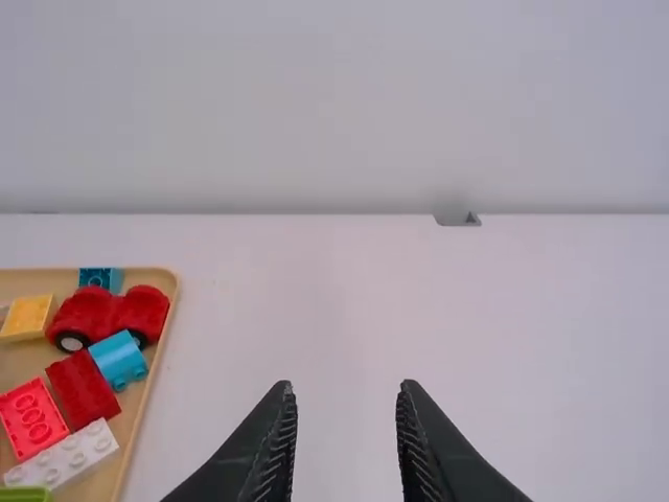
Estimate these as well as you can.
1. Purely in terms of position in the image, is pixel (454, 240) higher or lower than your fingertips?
higher
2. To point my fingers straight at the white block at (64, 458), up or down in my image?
down
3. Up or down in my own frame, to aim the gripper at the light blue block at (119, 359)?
down
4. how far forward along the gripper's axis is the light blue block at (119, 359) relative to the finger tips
about 18.9cm
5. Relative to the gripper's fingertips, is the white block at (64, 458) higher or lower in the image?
lower
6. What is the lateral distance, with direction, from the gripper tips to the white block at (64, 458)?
left by 19.5cm
